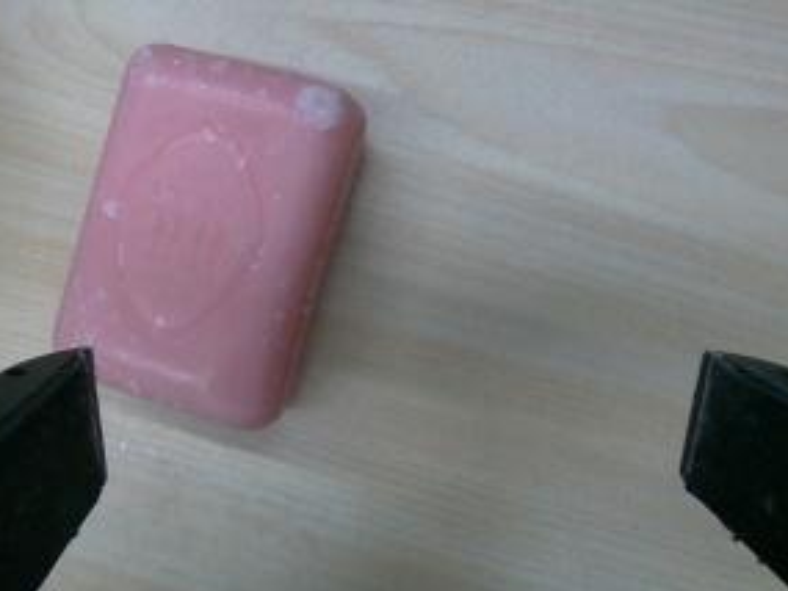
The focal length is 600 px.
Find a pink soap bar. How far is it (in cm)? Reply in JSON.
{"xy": [236, 133], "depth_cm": 12.5}
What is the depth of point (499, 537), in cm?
14.8
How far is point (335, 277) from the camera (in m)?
0.152
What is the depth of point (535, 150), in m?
0.145
